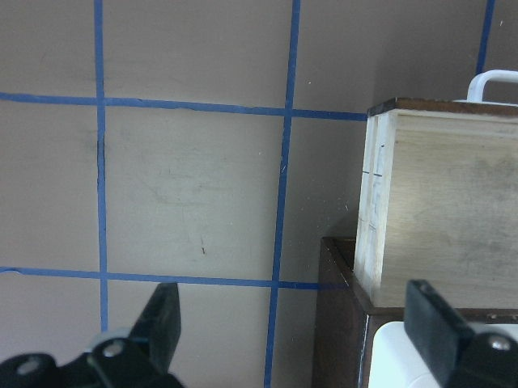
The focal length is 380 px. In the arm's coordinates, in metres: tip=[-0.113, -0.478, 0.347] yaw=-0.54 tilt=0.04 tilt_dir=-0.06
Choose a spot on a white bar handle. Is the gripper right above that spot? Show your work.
White bar handle: pixel (503, 76)
Where the gripper would land: (270, 173)
Offset right in the picture ≈ 0.206 m
Offset up in the picture ≈ 0.105 m
Picture right, in the arm's axes = (cos(yaw), sin(yaw)) = (cos(-0.54), sin(-0.54)) = (0.858, -0.514)
Picture up, in the arm's axes = (-sin(yaw), cos(yaw)) = (0.514, 0.858)
Move = offset right × picture right + offset up × picture up = 0.206 × (0.858, -0.514) + 0.105 × (0.514, 0.858) = (0.231, -0.016) m
New position = tip + move = (-0.113, -0.478) + (0.231, -0.016) = (0.118, -0.494) m
Distance to move = √(0.231² + (-0.016)²) = 0.232 m
Lined up (within 0.02 m)? 0.232 ≥ 0.02, so no
